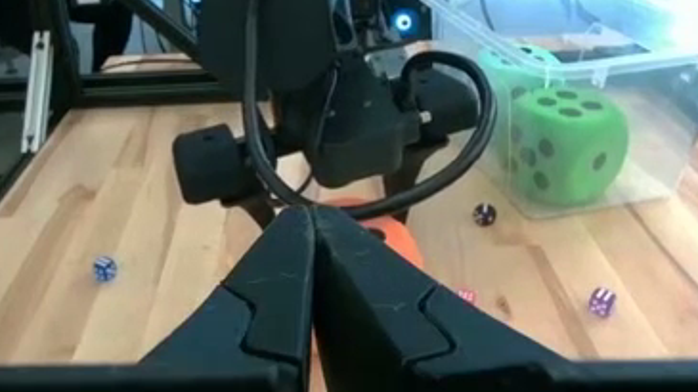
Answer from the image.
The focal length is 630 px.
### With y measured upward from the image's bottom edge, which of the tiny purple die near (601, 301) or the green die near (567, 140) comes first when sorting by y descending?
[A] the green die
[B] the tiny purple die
A

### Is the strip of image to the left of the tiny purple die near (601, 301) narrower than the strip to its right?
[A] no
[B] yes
A

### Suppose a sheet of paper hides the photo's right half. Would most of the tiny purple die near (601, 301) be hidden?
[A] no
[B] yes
B

